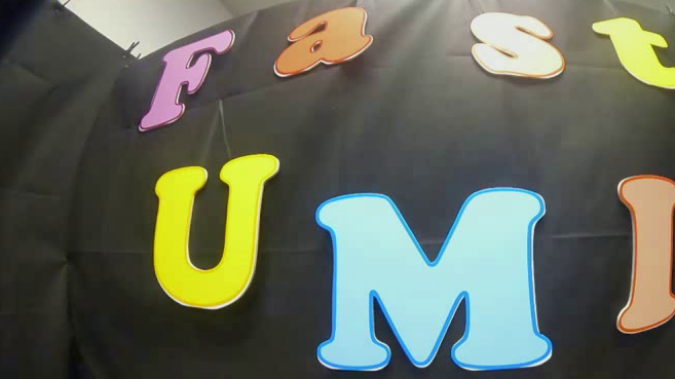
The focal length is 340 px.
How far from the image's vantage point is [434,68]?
53.6cm

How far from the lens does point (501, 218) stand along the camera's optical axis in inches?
15.71

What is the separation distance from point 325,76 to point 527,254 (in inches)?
19.67

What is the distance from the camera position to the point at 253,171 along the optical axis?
1.834 feet

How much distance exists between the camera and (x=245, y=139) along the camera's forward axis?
1.968 ft

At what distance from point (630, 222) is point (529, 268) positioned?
0.199 m

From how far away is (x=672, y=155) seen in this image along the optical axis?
34.7 centimetres

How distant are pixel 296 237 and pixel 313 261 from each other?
51mm

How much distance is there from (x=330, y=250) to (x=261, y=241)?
0.401ft

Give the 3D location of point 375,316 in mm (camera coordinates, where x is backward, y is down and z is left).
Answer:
(-413, 196, -46)

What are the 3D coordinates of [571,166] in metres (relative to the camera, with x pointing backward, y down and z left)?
(-0.401, -0.056, -0.345)

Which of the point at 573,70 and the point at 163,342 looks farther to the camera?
the point at 163,342

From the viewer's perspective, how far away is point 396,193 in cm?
46.8

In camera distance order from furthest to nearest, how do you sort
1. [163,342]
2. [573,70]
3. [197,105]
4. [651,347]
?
1. [197,105]
2. [163,342]
3. [573,70]
4. [651,347]

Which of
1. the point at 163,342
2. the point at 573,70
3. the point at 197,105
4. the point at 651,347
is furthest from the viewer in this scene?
the point at 197,105

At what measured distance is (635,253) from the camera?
32.9 cm

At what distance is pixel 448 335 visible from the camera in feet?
1.218

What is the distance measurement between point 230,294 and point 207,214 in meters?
0.168

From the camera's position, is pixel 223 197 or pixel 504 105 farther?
pixel 223 197

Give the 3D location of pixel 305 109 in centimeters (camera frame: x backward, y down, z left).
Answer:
(-58.1, -16.5, 6.4)

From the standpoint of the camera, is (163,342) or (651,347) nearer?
(651,347)

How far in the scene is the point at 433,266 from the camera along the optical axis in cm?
40.5

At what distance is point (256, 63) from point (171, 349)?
69.4 centimetres
